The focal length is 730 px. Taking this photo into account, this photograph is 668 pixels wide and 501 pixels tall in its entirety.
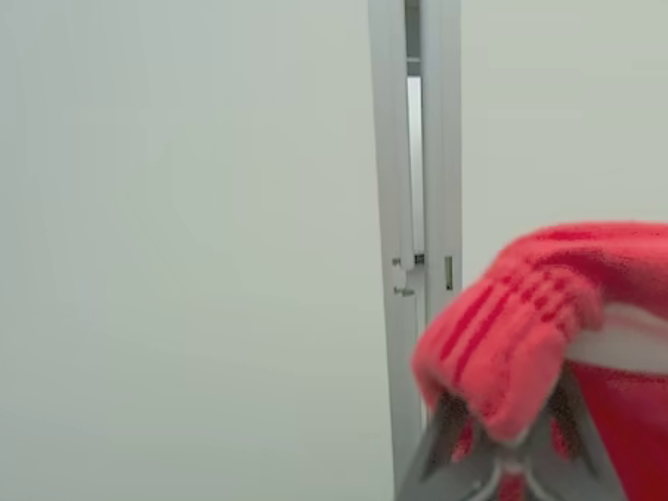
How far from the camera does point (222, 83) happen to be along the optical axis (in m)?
0.652

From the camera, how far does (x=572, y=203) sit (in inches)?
28.14

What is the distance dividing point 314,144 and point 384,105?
0.239 ft

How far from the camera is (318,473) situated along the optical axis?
2.398 ft

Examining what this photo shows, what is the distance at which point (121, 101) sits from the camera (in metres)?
0.645

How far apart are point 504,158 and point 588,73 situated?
0.120 m

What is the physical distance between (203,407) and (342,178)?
25.1 cm

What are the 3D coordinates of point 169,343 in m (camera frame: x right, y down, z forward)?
(-0.143, 0.084, 0.688)

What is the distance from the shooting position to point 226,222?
674mm

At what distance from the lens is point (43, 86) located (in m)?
0.636

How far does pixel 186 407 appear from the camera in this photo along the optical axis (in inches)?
27.60

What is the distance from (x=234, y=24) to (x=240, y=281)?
0.218 meters

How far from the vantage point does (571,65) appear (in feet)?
2.265

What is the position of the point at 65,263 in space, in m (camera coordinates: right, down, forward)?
(-0.218, 0.013, 0.664)

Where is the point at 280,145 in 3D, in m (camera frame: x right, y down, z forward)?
(-0.042, -0.092, 0.668)

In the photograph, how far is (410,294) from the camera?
28.02 inches

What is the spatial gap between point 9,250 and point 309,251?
24.3cm
